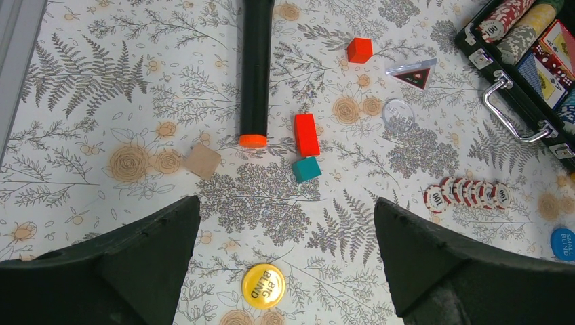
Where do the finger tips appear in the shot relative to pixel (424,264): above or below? Above.
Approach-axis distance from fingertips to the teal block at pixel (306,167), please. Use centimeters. About 14.1 centimeters.
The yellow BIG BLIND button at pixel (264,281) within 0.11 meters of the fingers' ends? No.
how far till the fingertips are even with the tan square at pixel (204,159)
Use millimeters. About 129 millimeters.
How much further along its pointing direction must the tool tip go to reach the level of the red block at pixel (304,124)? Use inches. About 7.6 inches.
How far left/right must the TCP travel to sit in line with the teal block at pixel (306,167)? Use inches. Right 0.9 inches.
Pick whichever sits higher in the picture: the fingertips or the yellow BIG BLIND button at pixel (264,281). The fingertips.
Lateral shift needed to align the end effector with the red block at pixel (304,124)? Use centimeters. Right 2.2 centimeters.
